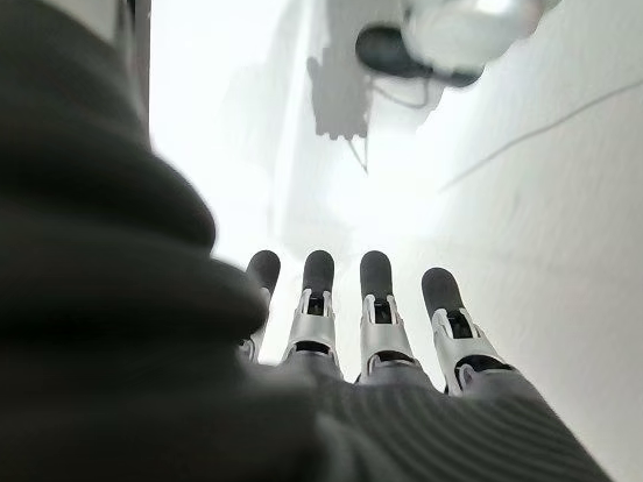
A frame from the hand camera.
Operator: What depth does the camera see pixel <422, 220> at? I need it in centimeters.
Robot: The camera is 57.0 centimeters from pixel <422, 220>.
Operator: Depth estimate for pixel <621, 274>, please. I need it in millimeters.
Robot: Around 556 millimeters.
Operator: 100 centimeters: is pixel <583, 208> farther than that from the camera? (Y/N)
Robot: N
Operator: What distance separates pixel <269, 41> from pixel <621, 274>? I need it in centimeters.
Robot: Roughly 66.1 centimeters in a straight line.
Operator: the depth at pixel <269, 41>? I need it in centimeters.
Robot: Estimated at 54.2 centimeters.
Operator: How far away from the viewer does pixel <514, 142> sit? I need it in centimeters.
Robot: Approximately 53.8 centimeters.
